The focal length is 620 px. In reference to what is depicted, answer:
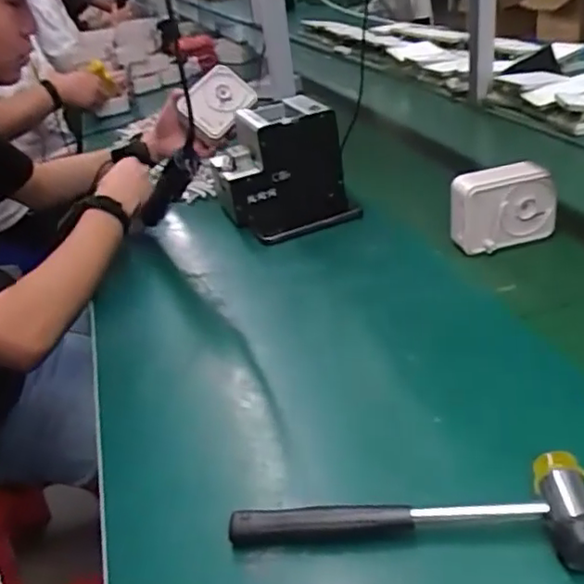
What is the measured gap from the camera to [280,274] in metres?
0.800

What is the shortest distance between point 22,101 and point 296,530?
5.027 feet

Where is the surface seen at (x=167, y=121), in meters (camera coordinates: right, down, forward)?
(-0.235, -0.321, 1.173)

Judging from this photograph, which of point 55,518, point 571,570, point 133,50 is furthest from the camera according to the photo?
point 133,50

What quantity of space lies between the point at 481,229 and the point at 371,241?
0.144 meters

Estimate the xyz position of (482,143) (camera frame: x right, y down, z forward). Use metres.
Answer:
(0.408, -0.318, 1.329)

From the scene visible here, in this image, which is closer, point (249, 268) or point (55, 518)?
point (249, 268)

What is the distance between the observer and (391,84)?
166.3 centimetres

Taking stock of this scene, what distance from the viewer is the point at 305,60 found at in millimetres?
2326

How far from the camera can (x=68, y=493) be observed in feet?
4.806

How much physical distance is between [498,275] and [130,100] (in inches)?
54.38

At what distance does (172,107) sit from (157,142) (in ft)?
0.362

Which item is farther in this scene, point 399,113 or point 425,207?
point 399,113

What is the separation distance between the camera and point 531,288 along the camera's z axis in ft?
2.350

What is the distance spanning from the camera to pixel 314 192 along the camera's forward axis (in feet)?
3.147

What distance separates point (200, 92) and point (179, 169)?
1.275 feet

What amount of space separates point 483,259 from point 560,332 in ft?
0.590

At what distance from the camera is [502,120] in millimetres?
1266

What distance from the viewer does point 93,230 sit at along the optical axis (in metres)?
0.836

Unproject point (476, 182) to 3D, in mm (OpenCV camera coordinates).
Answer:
(228, -136, 769)

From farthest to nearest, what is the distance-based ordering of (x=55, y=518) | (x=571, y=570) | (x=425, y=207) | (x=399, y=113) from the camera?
(x=399, y=113)
(x=55, y=518)
(x=425, y=207)
(x=571, y=570)

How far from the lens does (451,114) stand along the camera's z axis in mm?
1437

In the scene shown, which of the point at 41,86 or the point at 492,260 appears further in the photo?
the point at 41,86
